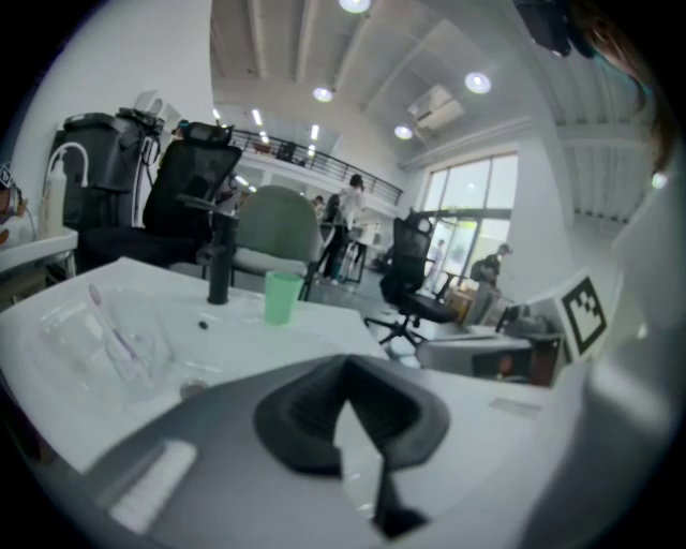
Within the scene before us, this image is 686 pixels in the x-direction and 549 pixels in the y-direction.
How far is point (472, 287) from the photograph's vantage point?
307.2 cm

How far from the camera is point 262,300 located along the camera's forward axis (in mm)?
353

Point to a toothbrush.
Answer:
(109, 322)

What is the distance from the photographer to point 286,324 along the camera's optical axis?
311 mm

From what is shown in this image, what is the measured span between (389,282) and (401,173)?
652.0 centimetres

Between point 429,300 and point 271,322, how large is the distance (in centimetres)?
118.2

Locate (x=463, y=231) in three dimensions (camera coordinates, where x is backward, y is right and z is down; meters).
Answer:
(-3.793, 3.269, -1.199)

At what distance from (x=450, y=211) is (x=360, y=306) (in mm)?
4334

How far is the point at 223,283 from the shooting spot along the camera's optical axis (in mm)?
283

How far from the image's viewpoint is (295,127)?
4.483 m

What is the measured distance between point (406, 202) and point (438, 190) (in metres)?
1.357

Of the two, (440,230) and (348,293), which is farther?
(440,230)

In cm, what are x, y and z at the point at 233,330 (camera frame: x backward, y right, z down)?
(-24.2, -19.4, 9.8)

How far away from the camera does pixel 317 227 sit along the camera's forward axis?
68.1 centimetres

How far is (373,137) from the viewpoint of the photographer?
16.262 ft

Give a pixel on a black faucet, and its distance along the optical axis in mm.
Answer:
[219,267], 268 mm

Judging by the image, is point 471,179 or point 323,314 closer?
point 323,314

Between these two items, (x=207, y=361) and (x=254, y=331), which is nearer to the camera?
(x=207, y=361)

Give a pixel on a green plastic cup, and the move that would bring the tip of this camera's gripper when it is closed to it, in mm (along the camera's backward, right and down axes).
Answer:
(283, 297), offset (-170, -118, -12)

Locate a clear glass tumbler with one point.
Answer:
(131, 352)

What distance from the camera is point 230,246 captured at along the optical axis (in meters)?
0.275
